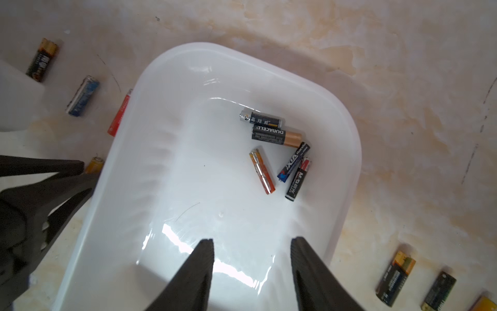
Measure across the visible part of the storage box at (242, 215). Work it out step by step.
Physical size ≈ 17.0 cm
Edges: (104, 167), (335, 248)
Size in pixels = sqrt((335 - 104)^2 + (248 - 167)^2) = 245 px
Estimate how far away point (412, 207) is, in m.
0.182
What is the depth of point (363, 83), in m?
0.185
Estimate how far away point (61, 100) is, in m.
0.188
